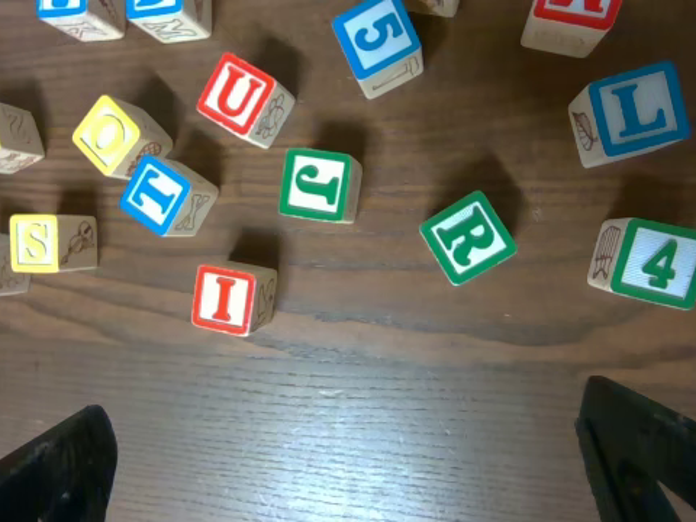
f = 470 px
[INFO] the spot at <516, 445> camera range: 226 mm
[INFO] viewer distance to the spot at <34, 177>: 270 mm
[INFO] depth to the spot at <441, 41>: 222 mm
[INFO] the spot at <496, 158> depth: 220 mm
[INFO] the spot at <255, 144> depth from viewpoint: 229 mm
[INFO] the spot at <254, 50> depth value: 240 mm
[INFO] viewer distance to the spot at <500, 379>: 225 mm
